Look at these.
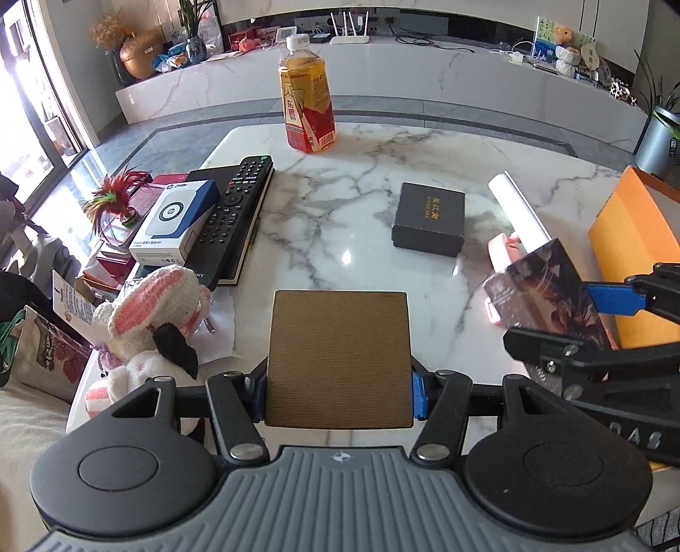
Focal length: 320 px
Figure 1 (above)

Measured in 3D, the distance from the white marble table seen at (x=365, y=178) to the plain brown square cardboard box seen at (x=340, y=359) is 13 in.
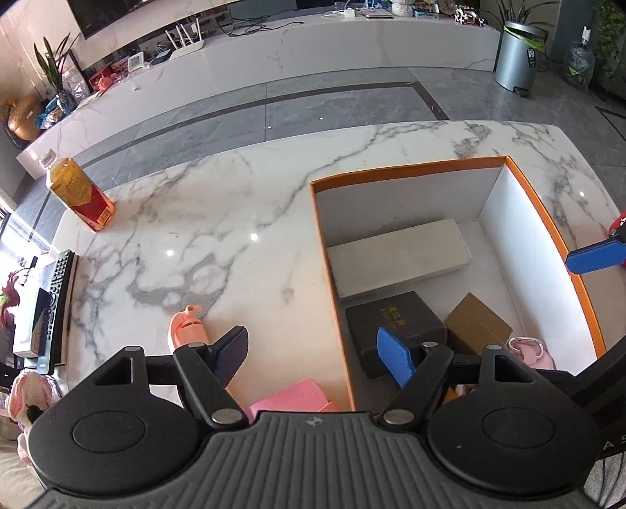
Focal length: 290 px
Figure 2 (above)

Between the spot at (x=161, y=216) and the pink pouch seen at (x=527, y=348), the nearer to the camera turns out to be the pink pouch seen at (x=527, y=348).
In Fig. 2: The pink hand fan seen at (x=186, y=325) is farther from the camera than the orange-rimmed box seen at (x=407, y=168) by 2 in.
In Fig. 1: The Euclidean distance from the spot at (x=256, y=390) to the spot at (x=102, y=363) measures 9 in.
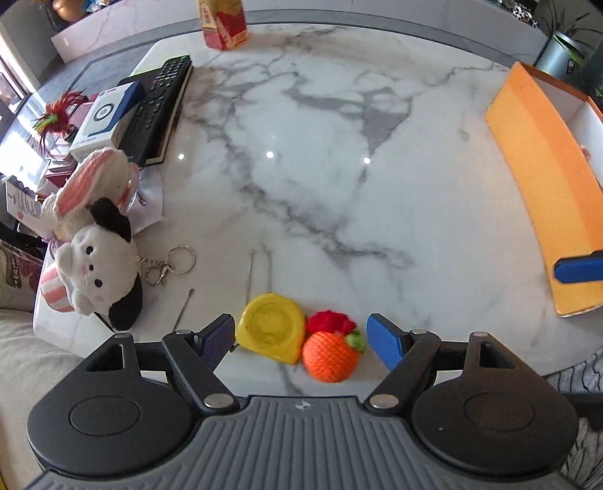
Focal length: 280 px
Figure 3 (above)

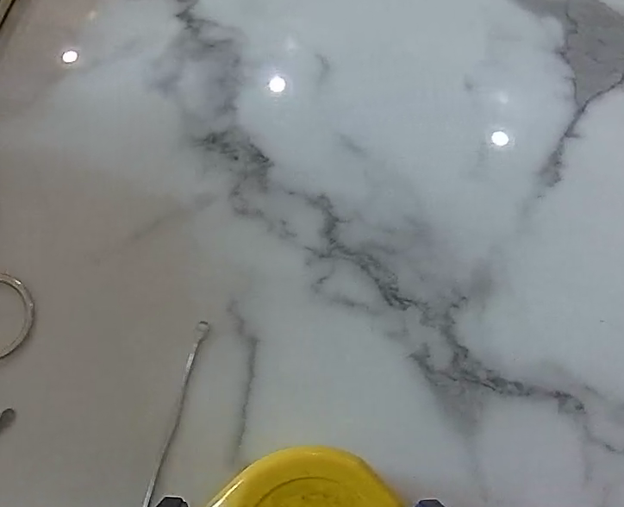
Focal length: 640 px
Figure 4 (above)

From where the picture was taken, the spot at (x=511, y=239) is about 8 in away.
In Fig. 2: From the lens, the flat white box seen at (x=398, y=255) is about 12 in away.
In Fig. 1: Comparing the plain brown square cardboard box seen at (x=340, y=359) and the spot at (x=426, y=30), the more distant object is the spot at (x=426, y=30).
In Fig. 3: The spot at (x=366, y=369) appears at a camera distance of 8 in.
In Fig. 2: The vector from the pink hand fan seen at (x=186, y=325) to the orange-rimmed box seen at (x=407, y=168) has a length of 11 in.
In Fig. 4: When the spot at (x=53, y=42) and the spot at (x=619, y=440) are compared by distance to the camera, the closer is the spot at (x=619, y=440).
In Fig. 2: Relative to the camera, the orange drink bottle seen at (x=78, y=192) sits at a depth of 14 in.
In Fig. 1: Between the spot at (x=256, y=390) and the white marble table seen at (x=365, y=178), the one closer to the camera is the spot at (x=256, y=390).
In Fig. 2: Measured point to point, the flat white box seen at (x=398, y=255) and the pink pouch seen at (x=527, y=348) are 7 in apart.
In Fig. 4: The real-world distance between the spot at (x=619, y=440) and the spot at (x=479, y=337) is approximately 2 in.
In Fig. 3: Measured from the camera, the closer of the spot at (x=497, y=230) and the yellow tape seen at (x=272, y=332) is the yellow tape seen at (x=272, y=332).
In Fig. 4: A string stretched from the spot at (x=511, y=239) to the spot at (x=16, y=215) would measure 7 in.
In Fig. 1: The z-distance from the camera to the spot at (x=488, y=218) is 14 in.
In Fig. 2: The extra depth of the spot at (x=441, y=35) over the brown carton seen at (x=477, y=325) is 36 in.
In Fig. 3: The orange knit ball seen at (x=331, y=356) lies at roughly 7 in from the camera.
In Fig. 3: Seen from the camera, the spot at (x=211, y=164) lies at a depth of 11 in.
